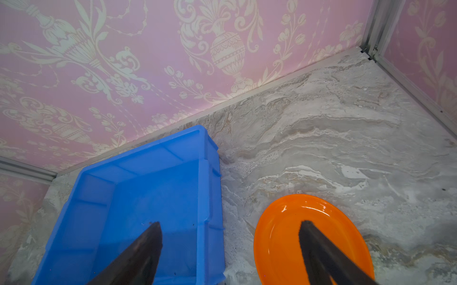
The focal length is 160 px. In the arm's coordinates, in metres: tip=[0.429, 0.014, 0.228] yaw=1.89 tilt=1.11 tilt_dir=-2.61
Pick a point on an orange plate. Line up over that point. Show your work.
Orange plate: at (280, 264)
Spot straight below the gripper: (278, 247)
Gap right in the picture ≈ -0.003 m
Gap up in the picture ≈ -0.021 m
Picture right, in the arm's axes = (cos(yaw), sin(yaw)) = (cos(1.89), sin(1.89)) = (-0.314, 0.949)
Picture up, in the arm's axes = (-sin(yaw), cos(yaw)) = (-0.949, -0.314)
Move = gap right × picture right + gap up × picture up = -0.003 × (-0.314, 0.949) + (-0.021) × (-0.949, -0.314) = (0.021, 0.004) m
Target = tip + move = (0.429, 0.014) + (0.021, 0.004) = (0.450, 0.018) m
Length of the move = √(0.021² + 0.004²) = 0.021 m
Lined up already (within 0.02 m)? 0.021 ≥ 0.02, so no
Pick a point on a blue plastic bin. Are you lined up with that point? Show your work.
Blue plastic bin: at (159, 182)
Spot straight below the gripper: (278, 247)
Gap right in the picture ≈ -0.274 m
Gap up in the picture ≈ 0.136 m
Picture right, in the arm's axes = (cos(yaw), sin(yaw)) = (cos(1.89), sin(1.89)) = (-0.314, 0.949)
Picture up, in the arm's axes = (-sin(yaw), cos(yaw)) = (-0.949, -0.314)
Move = gap right × picture right + gap up × picture up = -0.274 × (-0.314, 0.949) + 0.136 × (-0.949, -0.314) = (-0.043, -0.303) m
Target = tip + move = (0.429, 0.014) + (-0.043, -0.303) = (0.386, -0.289) m
Length of the move = √((-0.043)² + (-0.303)²) = 0.306 m
Lined up (within 0.02 m)? 0.306 ≥ 0.02, so no
